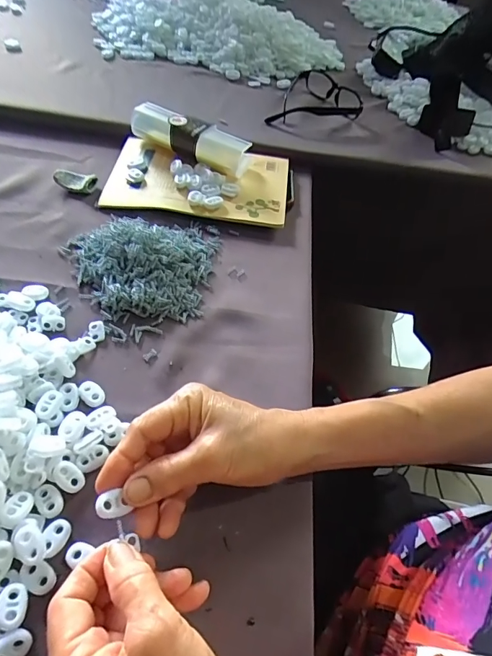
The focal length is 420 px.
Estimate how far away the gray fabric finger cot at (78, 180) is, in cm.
48.2
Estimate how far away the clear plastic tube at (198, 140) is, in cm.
50.9
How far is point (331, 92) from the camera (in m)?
0.616
